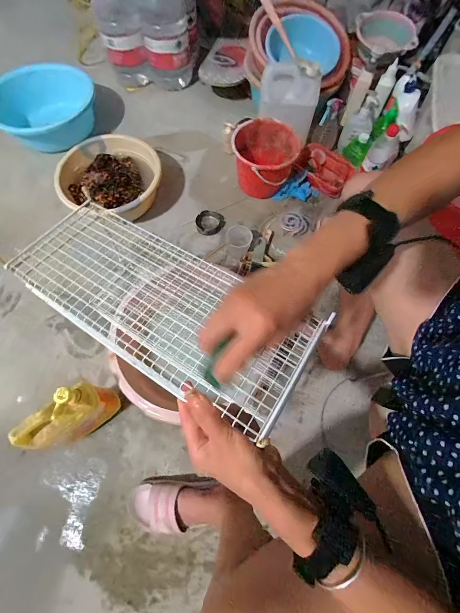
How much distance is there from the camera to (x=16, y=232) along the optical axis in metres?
0.867

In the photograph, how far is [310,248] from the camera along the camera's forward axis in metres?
0.277

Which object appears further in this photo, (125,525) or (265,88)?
(265,88)

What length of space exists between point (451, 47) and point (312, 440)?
4.516 ft

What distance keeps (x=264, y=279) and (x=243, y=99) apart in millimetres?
1171

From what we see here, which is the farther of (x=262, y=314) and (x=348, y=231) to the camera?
(x=348, y=231)

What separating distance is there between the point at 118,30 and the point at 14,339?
113.3 cm

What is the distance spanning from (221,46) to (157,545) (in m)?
1.643

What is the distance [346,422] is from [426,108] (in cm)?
124.0

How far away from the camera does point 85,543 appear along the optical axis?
629mm

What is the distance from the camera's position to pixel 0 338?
77.8cm

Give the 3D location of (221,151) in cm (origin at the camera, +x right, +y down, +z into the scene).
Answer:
(-3.3, -56.5, 104.2)

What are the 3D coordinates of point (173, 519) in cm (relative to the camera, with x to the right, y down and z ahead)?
(-11.7, 43.9, 59.2)

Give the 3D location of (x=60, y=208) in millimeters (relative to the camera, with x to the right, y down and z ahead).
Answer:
(-530, -304, 894)

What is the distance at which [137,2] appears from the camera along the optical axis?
3.384 feet

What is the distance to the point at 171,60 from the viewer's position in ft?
3.589

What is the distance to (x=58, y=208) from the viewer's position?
897 millimetres

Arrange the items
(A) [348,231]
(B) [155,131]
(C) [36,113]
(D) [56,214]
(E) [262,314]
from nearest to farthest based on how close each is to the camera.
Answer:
(E) [262,314]
(A) [348,231]
(D) [56,214]
(C) [36,113]
(B) [155,131]

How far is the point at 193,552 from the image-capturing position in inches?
24.73

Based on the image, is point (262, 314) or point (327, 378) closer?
point (262, 314)

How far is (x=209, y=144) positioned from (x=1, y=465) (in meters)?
1.143

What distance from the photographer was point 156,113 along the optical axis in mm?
1196

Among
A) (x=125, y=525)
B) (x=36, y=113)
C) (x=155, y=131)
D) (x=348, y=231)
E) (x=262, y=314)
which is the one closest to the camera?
(x=262, y=314)
